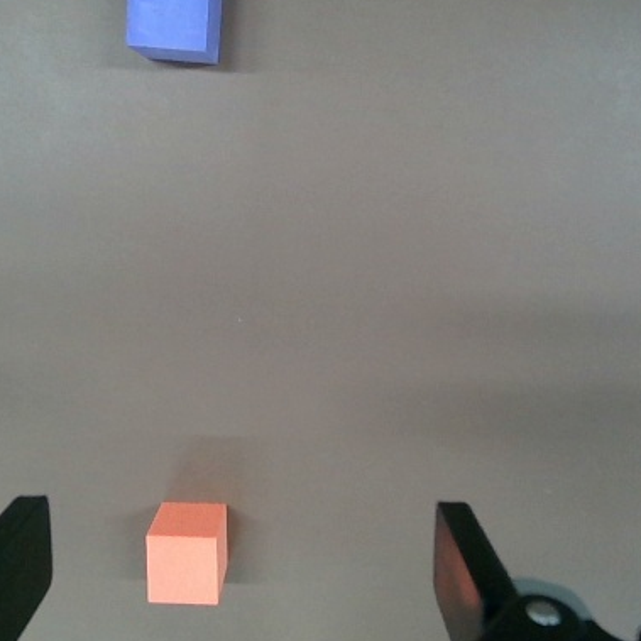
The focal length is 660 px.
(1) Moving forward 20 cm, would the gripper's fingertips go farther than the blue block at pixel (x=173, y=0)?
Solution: No
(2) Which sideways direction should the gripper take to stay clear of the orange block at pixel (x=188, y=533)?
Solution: Right
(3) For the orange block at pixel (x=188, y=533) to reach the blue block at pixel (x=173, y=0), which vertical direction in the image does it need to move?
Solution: Up
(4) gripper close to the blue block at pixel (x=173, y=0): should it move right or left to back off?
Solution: Right
